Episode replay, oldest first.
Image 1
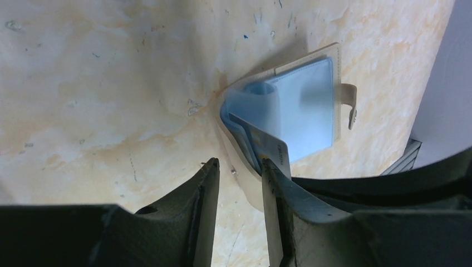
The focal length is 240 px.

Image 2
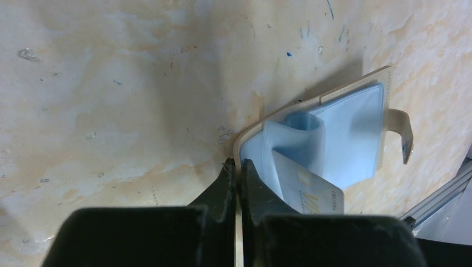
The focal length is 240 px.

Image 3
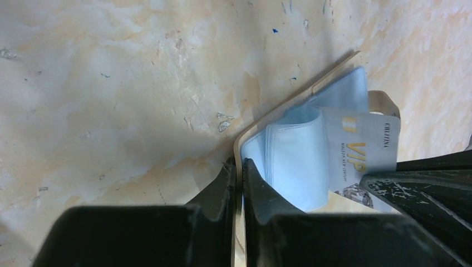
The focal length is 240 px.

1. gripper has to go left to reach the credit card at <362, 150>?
No.
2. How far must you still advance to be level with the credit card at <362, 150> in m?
0.011 m.
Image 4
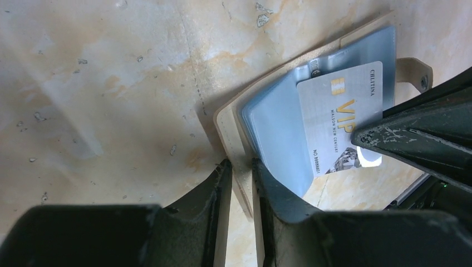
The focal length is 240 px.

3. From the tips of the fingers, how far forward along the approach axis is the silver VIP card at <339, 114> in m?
0.036 m.
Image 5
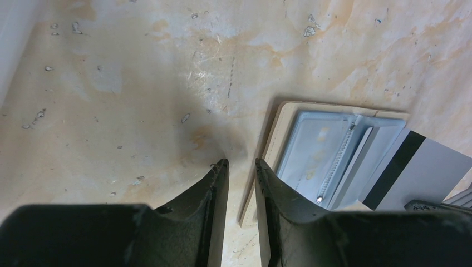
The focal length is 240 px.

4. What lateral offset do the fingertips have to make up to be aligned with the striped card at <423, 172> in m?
Right: 0.149 m.
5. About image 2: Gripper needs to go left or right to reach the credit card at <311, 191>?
Right.
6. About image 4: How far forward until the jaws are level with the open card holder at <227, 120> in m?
0.012 m.
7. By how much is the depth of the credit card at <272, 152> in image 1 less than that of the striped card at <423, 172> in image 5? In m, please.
0.046 m.
